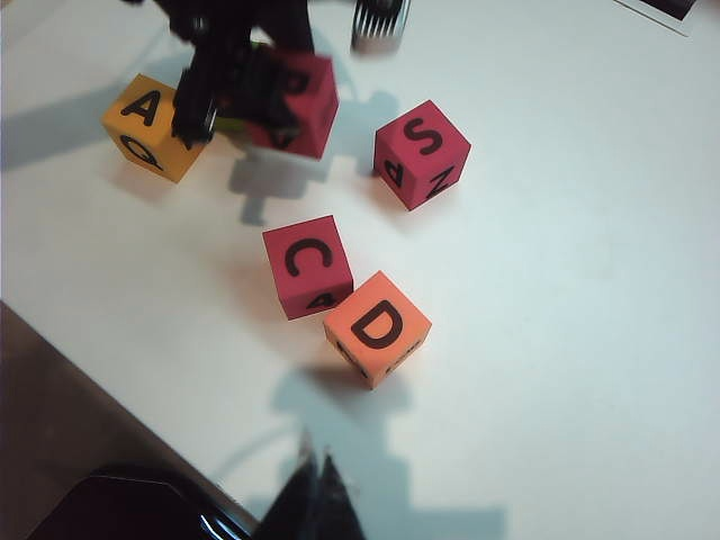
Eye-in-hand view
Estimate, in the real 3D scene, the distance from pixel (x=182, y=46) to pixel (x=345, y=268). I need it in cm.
28.1 centimeters.
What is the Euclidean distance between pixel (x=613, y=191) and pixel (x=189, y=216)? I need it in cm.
34.2 centimeters.
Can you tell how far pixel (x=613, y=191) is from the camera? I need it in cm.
42.0 centimeters.
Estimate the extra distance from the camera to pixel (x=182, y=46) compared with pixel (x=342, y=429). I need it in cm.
11.3 centimeters.
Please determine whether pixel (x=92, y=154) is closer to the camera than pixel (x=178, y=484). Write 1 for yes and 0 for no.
1
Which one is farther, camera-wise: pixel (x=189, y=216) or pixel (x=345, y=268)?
Pixel (x=189, y=216).
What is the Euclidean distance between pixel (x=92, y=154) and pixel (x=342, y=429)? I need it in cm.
30.0 centimeters.
